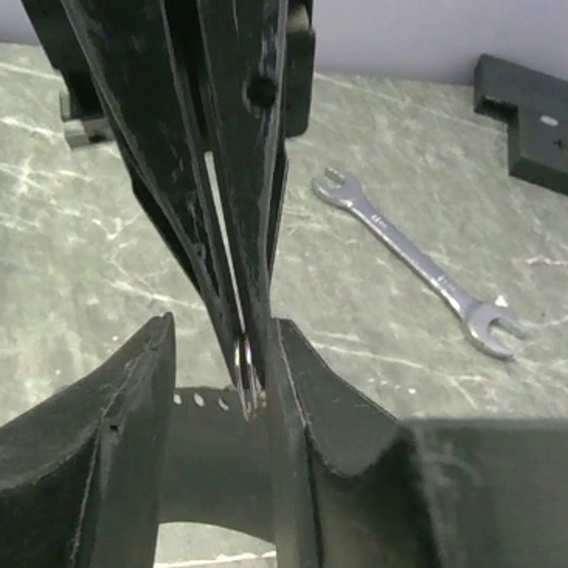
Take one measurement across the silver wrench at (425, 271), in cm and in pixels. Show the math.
Actual size ≈ 19.8 cm
Edges: (315, 177), (491, 327)
Size in the image = sqrt((491 - 315)^2 + (327 - 177)^2) = 231 px
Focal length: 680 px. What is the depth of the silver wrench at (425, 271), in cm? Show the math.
Depth = focal length * actual size / size in the image = 680 * 19.8 / 231 = 58.3 cm
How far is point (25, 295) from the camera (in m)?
0.463
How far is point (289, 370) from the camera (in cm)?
11.3
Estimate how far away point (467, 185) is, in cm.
65.9
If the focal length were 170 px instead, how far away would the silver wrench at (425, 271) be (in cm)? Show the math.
Depth = focal length * actual size / size in the image = 170 * 19.8 / 231 = 14.6 cm
